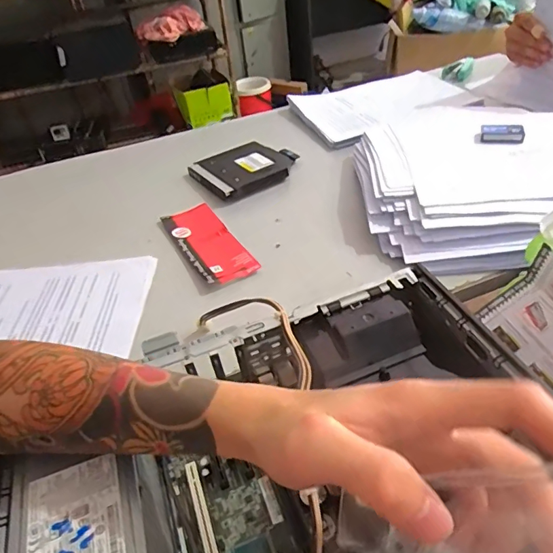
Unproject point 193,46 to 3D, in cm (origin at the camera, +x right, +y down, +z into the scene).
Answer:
(-44.2, -123.2, 251.6)

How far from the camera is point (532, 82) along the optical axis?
85.3cm

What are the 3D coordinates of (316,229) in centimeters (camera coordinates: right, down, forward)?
(5.4, -6.3, 62.6)

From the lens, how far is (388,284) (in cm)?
38.3

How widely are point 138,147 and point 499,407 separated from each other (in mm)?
859

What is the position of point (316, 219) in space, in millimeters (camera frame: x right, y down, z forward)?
(54, -77, 638)

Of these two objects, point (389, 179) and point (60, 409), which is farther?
point (389, 179)

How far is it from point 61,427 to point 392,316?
0.765ft

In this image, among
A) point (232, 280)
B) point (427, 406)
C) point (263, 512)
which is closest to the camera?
point (427, 406)

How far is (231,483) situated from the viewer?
1.199 ft

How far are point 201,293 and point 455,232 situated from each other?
0.297m

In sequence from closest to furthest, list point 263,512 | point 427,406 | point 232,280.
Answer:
1. point 427,406
2. point 263,512
3. point 232,280

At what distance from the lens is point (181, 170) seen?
2.529 feet

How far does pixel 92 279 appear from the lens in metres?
0.588

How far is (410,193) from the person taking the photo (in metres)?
0.561

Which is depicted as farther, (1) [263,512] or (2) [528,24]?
(2) [528,24]

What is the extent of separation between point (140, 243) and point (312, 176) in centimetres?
27.9

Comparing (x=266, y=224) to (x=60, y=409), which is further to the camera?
(x=266, y=224)

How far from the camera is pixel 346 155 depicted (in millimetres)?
768

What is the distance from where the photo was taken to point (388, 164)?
1.989 ft

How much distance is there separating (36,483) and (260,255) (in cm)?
37.5

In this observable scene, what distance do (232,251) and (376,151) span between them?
24.6cm

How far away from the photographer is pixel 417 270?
0.388 metres
